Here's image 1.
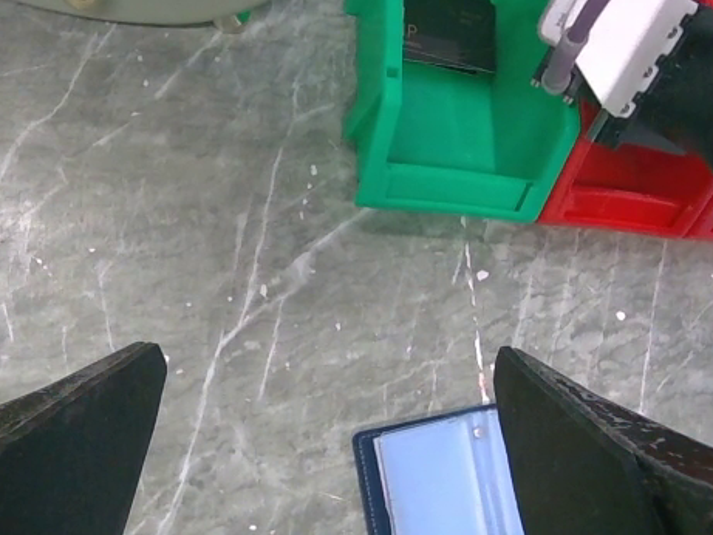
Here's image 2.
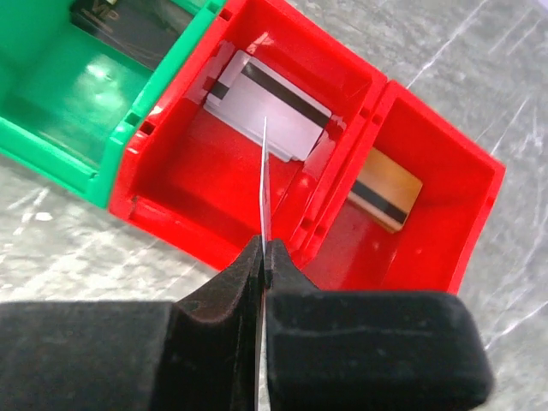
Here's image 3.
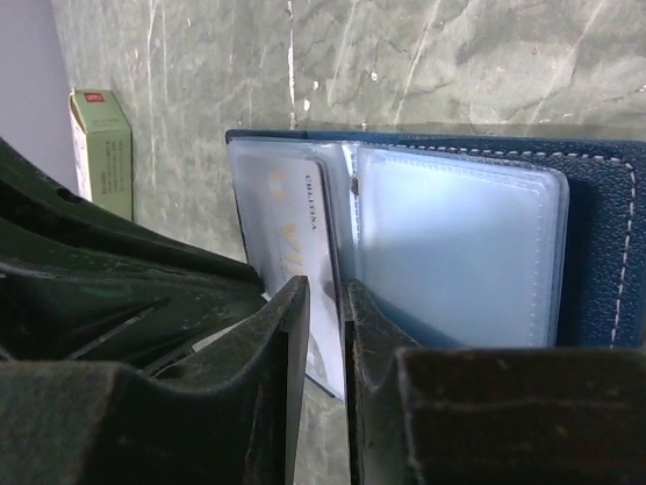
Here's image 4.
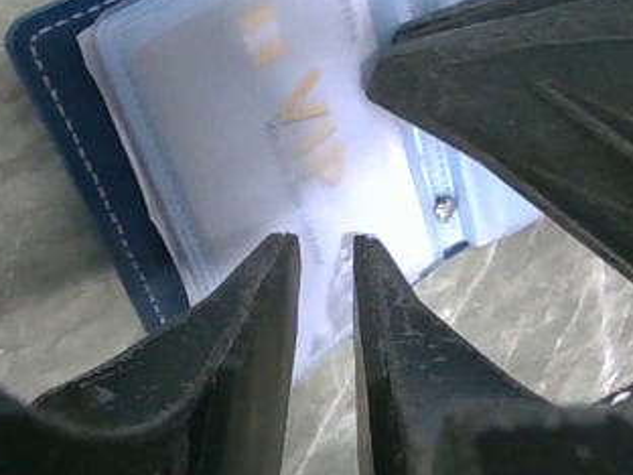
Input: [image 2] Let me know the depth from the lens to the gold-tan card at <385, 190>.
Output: 30.9 cm
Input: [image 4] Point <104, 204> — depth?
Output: 15.4 cm
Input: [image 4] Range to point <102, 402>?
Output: 8.2 cm
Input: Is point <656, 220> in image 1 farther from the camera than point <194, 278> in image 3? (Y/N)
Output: Y
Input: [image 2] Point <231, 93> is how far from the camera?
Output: 27.9 cm
